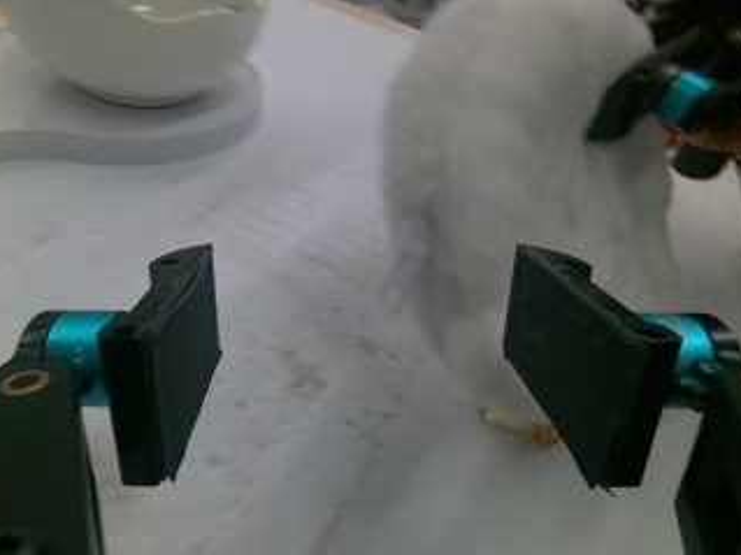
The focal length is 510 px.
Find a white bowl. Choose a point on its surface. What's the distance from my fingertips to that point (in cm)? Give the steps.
Where the fingertips would meet: pixel (361, 309), depth ≈ 11.4 cm
White bowl: pixel (145, 49), depth ≈ 22.7 cm
Ahead = object depth - fingertip depth = 22.7 - 11.4 = 11.3 cm
Right of the fingertips ≈ -8.8 cm
Down from the fingertips ≈ -11.0 cm
Distance = √(ahead² + right² + down²) = √(11.3² + (-8.8)² + (-11.0)²) = 18.1 cm
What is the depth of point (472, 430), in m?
0.182
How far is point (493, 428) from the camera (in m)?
0.184
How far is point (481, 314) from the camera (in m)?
0.153
